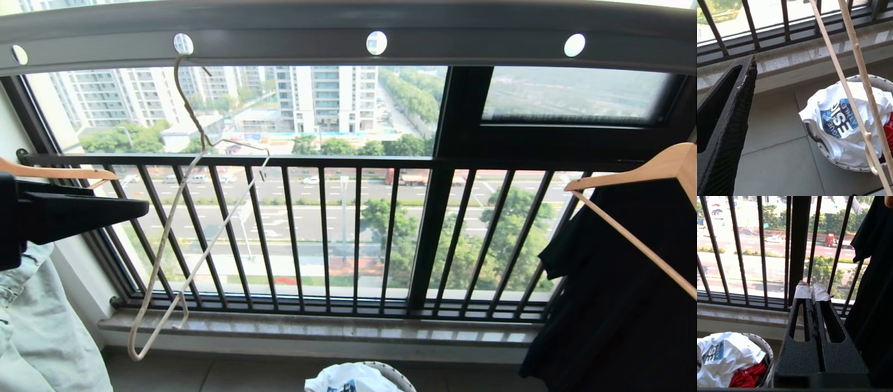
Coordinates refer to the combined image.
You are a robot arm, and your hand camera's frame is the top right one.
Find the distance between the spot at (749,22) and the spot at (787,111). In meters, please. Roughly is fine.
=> Estimated: 0.51 m.
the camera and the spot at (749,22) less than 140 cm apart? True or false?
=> true
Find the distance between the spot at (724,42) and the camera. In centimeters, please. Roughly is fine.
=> Depth: 123 cm.
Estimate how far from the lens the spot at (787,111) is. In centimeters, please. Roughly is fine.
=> Roughly 146 cm.
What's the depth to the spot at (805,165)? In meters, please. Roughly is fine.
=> It's roughly 1.39 m from the lens.
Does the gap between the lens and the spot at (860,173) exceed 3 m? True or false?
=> false
